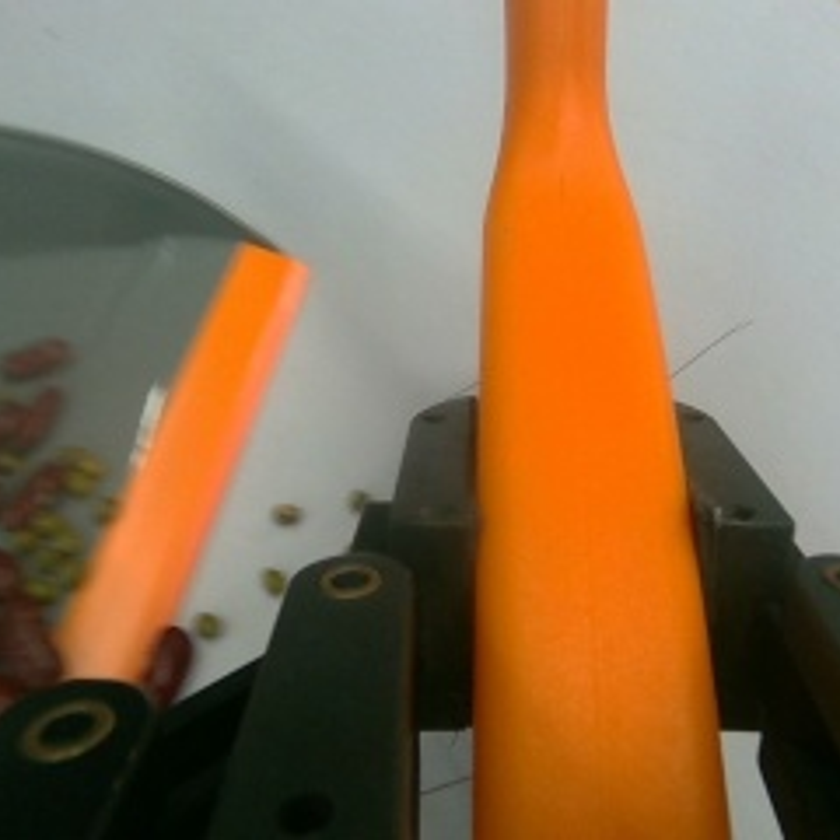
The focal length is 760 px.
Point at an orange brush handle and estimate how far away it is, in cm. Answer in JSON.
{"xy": [127, 603], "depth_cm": 14.2}
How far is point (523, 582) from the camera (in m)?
0.08
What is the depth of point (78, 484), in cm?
15.6
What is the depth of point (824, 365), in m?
0.18
